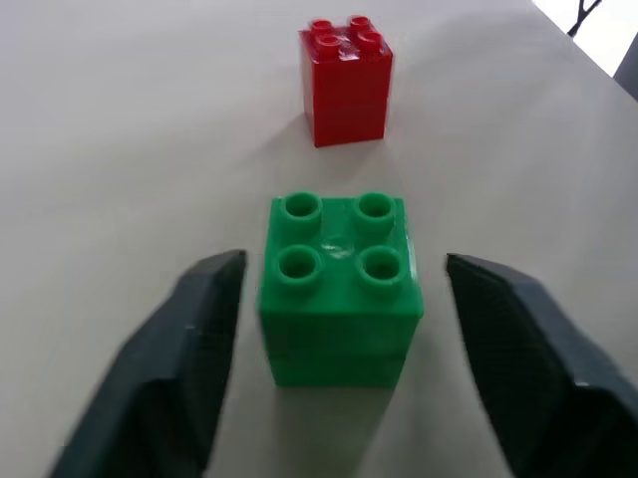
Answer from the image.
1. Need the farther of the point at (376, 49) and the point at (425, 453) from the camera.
The point at (376, 49)
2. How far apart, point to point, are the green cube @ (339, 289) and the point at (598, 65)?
0.215 metres
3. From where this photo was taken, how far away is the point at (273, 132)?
0.177 metres
